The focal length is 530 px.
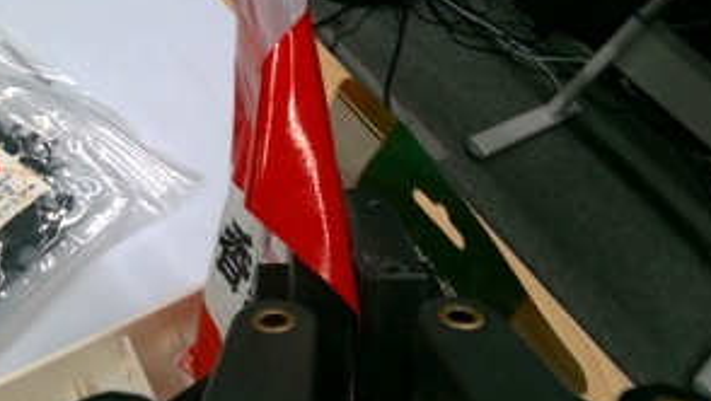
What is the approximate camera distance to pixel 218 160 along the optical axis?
359mm

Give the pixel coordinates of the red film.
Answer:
(288, 150)

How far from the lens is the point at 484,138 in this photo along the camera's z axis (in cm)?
154.4

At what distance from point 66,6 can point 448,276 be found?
37.7cm

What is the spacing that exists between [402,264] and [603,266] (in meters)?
1.554

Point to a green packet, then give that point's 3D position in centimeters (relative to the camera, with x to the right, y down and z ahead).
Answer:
(422, 204), at (2.1, 0.1, 17.7)

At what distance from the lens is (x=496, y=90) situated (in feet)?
5.747

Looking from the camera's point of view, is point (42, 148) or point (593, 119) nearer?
point (42, 148)

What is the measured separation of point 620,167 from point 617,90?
37.0 cm

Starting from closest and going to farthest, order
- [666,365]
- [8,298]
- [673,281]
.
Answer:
[8,298], [666,365], [673,281]

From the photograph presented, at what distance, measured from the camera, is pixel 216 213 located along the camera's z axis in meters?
0.335

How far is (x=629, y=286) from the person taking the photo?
1481 millimetres

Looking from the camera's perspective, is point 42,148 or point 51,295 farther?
point 42,148

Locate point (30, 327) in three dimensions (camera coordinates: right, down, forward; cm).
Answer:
(-17.0, 6.7, 25.6)

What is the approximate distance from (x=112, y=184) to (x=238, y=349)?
278 millimetres

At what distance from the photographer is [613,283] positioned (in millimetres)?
1466

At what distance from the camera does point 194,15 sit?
0.431m

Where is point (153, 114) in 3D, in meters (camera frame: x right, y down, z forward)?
(-0.144, -0.061, 0.359)

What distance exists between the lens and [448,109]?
5.300ft
